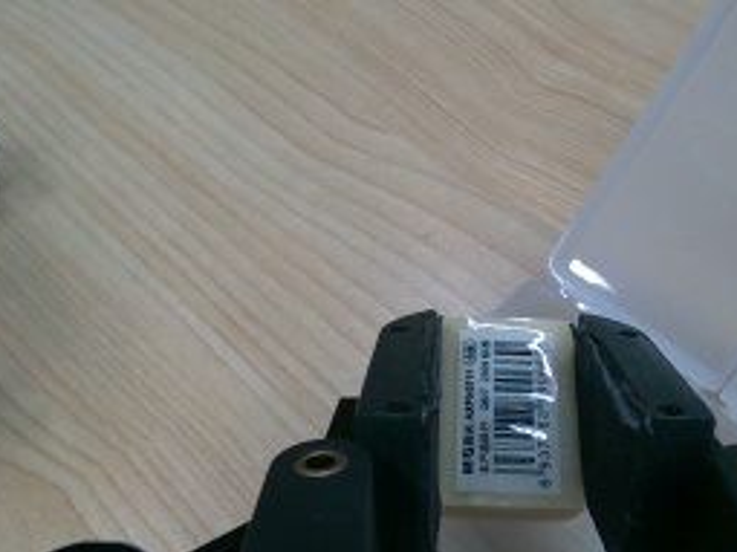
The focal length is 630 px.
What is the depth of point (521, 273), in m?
0.157
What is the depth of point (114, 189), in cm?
17.2
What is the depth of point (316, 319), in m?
0.150
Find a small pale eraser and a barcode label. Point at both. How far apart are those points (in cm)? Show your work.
Small pale eraser: at (510, 426), depth ~ 9.0 cm
Barcode label: at (504, 388), depth ~ 9.2 cm
Gap in the image plane ~ 0.5 cm
Depth gap = 9.2 - 9.0 = 0.2 cm
Total distance = sqrt(gap in the image plane**2 + depth gap**2) = sqrt(0.5**2 + 0.2**2) = 0.5 cm
